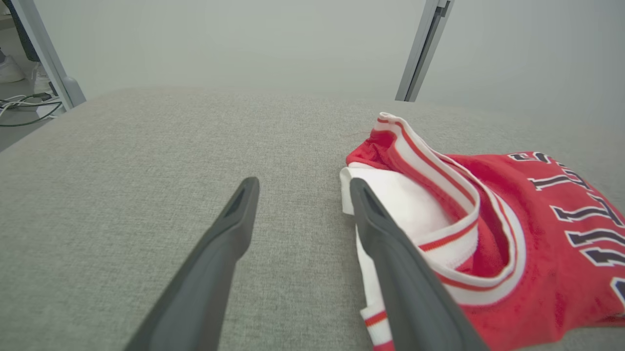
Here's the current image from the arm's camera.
depth of pixel (511, 120)
Use a full sentence.
The camera is separated from pixel (511, 120) by 361 millimeters.

depth of the jersey at (512, 229)
Use a full sentence.
The camera is separated from the jersey at (512, 229) by 147 millimeters.

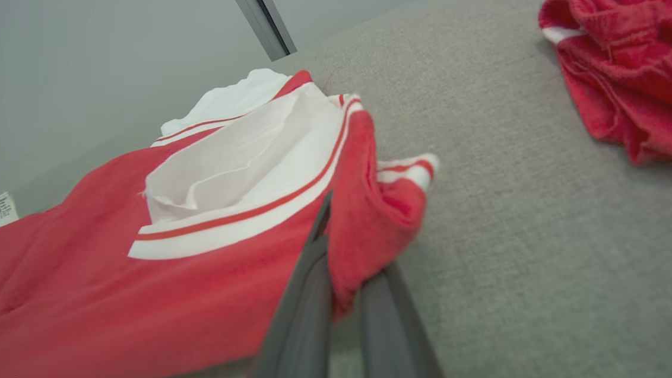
depth of pixel (545, 289)
Use a full sentence.
The camera is separated from pixel (545, 289) by 104 millimeters.

depth of pixel (390, 66)
Use a full sentence.
The camera is separated from pixel (390, 66) by 233 millimeters.

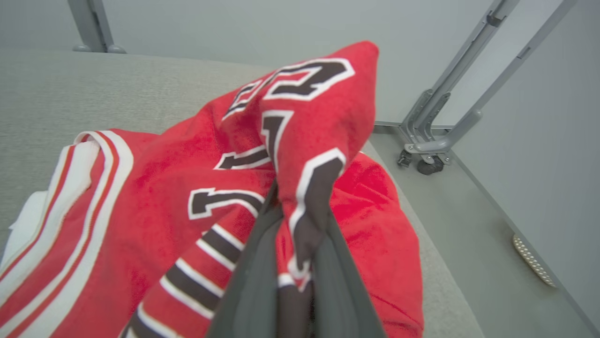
depth of pixel (45, 140)
Use a full sentence.
The camera is separated from pixel (45, 140) by 175 millimeters.

depth of pixel (80, 60)
Use a full sentence.
The camera is separated from pixel (80, 60) by 260 millimeters.

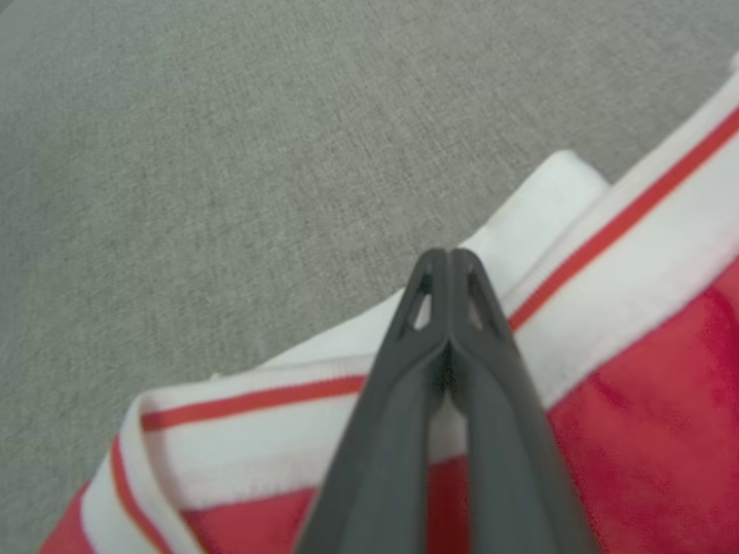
depth of pixel (168, 116)
Use a full sentence.
The camera is separated from pixel (168, 116) by 190 millimeters.

depth of pixel (355, 279)
Use a full sentence.
The camera is separated from pixel (355, 279) by 136 millimeters.

